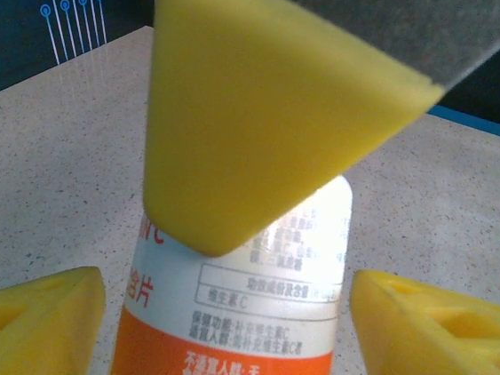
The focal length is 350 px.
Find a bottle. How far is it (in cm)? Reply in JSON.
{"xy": [251, 310], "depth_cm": 5.5}
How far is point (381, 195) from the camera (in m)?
0.400
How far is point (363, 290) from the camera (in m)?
0.086
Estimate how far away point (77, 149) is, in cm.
41.2
